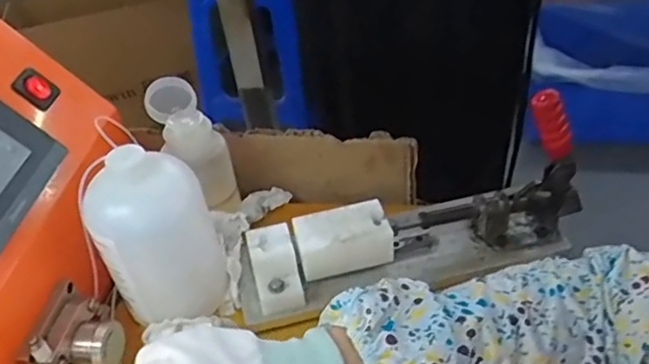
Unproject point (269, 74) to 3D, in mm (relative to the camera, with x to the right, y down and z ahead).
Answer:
(-150, -296, 1661)

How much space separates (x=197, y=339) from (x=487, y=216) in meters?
0.266

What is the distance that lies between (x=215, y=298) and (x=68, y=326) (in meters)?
0.102

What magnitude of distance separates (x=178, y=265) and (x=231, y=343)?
0.137 m

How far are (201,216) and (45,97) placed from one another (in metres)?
0.152

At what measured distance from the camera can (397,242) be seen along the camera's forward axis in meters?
0.485

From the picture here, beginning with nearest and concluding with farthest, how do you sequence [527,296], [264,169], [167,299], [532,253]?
[527,296] → [167,299] → [532,253] → [264,169]

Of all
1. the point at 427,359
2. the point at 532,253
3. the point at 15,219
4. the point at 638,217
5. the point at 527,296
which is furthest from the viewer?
the point at 638,217

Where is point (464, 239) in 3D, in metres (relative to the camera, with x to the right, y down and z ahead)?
(0.113, 0.047, 0.488)

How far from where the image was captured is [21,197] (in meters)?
0.398

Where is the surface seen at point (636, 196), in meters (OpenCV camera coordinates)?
(0.811, 0.037, 1.574)

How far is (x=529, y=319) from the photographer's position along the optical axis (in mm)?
347

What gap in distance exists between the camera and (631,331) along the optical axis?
0.331 metres

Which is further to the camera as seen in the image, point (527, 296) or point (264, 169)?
point (264, 169)

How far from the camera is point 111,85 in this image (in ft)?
6.232

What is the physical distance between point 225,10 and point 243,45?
0.166ft

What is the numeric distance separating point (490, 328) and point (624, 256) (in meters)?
0.095

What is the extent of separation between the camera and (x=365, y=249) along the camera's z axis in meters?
0.455

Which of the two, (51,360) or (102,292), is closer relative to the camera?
(51,360)

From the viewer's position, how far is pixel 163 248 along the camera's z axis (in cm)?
41.6

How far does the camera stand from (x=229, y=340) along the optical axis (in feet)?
0.997

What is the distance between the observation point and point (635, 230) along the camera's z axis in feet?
5.329

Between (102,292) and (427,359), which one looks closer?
(427,359)
